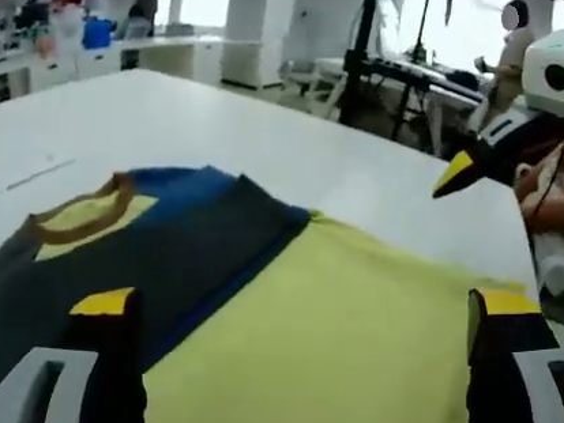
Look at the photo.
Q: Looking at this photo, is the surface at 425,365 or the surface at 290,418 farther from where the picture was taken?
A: surface at 425,365
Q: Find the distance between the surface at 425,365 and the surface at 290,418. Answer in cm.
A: 9.7
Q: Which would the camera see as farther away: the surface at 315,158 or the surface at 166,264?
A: surface at 315,158
